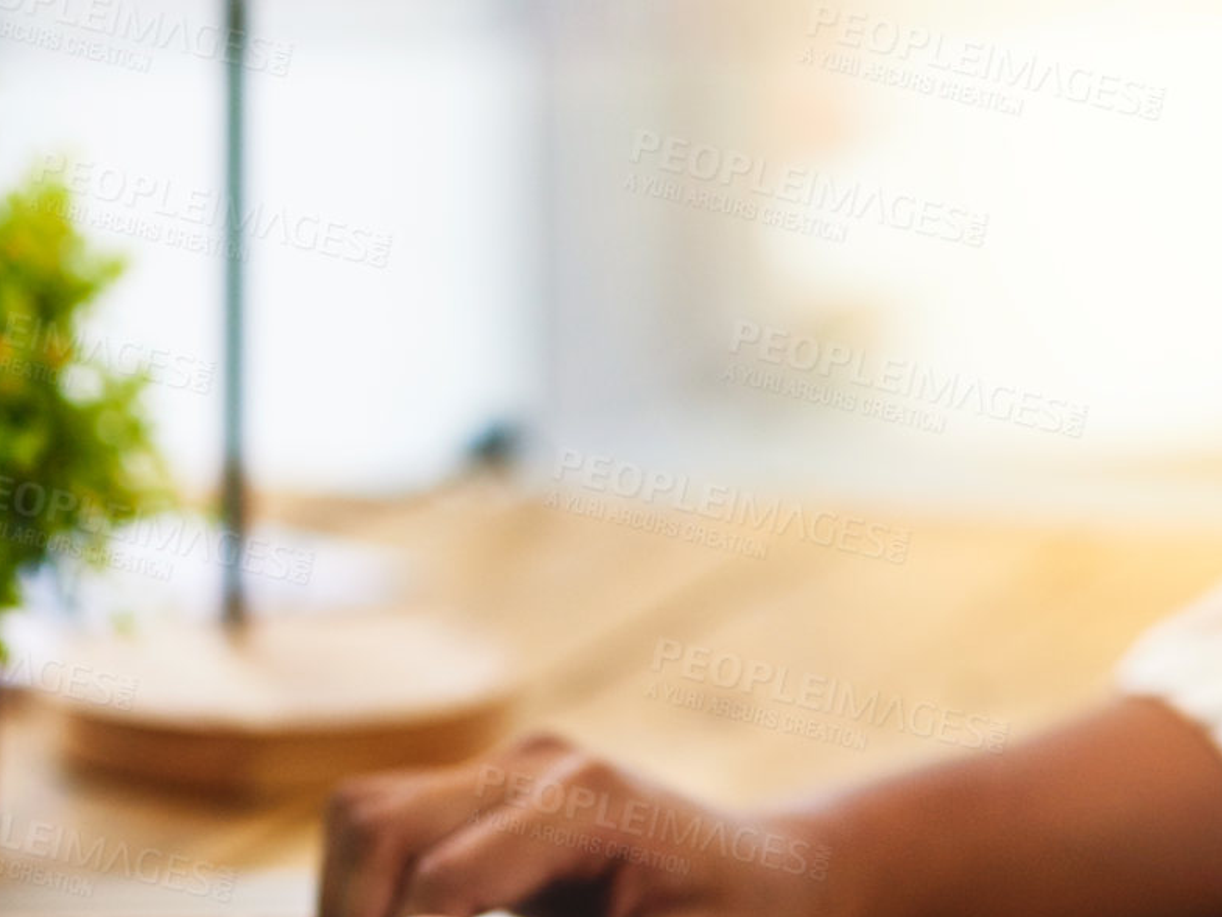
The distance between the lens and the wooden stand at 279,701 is 39.8 in.
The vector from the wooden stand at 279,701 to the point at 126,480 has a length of 3.8 in.
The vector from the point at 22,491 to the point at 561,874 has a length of 7.7 in.
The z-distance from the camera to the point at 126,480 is 37.1 in.
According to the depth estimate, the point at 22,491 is 36.1 in from the camera.
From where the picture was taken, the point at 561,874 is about 32.9 in away.
